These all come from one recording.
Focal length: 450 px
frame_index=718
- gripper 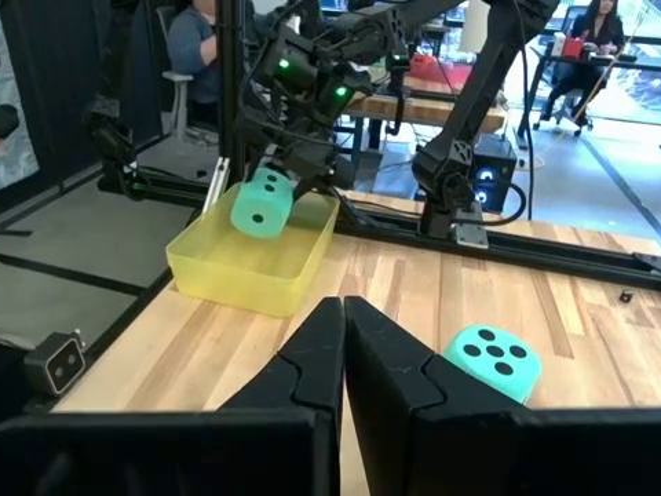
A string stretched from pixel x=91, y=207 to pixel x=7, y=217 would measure 1.5 ft.
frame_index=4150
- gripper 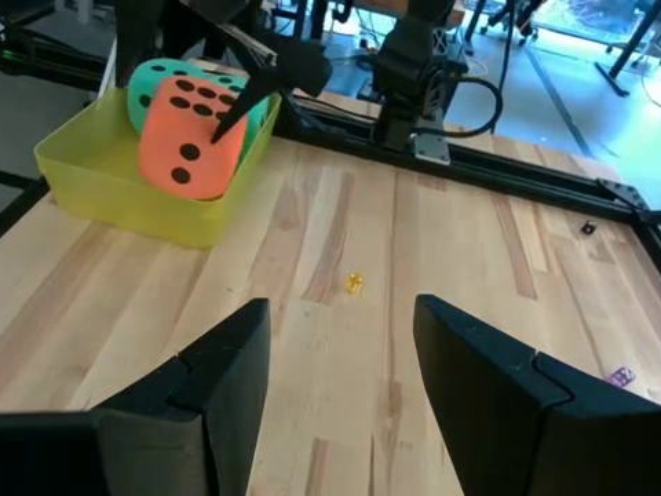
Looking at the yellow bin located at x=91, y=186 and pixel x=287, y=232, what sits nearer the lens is the yellow bin located at x=91, y=186.
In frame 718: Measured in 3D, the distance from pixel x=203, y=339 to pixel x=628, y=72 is 15.6 ft.
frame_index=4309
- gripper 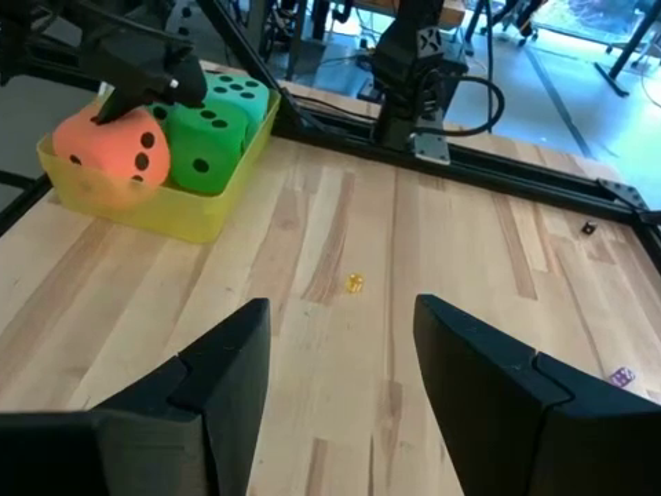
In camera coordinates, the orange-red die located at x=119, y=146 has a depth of 1.3 ft.
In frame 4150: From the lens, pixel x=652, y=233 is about 2.0 ft away.
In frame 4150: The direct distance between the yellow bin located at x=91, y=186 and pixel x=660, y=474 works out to 1.5 ft.
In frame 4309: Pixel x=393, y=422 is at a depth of 1.2 ft.
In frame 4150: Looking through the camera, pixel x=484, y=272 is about 1.7 ft away.
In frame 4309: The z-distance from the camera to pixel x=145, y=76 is 1.0 ft.
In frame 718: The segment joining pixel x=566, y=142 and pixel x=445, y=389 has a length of 15.8 ft.
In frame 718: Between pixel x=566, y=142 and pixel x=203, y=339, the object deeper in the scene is pixel x=566, y=142.
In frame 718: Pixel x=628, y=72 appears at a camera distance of 13.2 ft.
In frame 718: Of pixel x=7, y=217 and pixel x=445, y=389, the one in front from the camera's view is pixel x=445, y=389.
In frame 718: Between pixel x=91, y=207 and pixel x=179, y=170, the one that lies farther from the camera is pixel x=179, y=170.
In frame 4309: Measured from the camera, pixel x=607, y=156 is 9.5 ft away.
